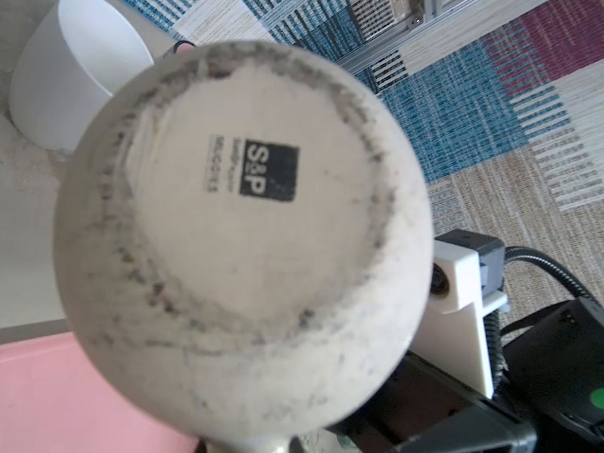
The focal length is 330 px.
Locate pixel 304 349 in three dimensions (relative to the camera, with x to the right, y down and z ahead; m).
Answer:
(0.000, 0.019, 0.055)

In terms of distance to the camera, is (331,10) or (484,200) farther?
(484,200)

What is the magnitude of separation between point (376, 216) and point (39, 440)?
259 millimetres

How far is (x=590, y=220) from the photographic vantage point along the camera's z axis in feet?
2.05

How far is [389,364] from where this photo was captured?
64mm

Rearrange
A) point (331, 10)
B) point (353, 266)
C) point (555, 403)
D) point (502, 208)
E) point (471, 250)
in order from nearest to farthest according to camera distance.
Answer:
point (353, 266), point (471, 250), point (555, 403), point (331, 10), point (502, 208)

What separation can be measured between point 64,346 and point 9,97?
0.18 meters

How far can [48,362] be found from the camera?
204 mm

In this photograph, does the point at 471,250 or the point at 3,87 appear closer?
the point at 471,250

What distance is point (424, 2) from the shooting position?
661 millimetres

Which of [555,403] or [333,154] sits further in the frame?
[555,403]

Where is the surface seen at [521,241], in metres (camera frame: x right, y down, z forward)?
(0.383, 0.025, 0.658)

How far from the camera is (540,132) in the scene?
25.72 inches

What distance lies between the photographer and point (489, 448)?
0.16m

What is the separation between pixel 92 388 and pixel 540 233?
71.5 centimetres

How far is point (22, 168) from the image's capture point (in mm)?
227

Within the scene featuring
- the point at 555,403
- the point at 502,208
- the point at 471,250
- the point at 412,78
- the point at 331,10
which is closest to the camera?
the point at 471,250

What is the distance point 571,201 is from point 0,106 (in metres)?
0.80

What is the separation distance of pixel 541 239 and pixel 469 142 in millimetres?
202

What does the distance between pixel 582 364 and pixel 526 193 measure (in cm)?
51.2

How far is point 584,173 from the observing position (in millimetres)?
629

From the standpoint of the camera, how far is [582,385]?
22.0cm

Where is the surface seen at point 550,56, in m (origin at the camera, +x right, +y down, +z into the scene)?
(0.426, -0.278, 0.654)
